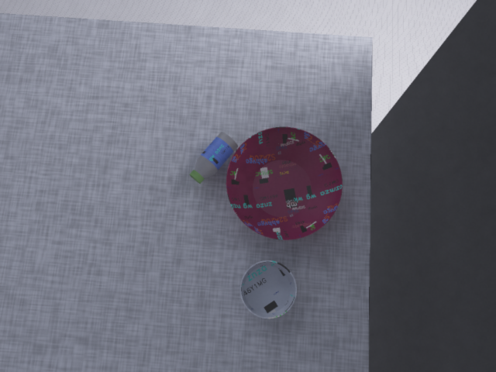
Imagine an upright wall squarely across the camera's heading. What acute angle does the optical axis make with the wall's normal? 77°
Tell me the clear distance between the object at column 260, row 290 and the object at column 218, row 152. 20.0 centimeters
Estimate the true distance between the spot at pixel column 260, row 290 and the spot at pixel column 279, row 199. 19.1 centimeters
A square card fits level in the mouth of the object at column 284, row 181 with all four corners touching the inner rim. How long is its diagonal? 23.0 centimeters
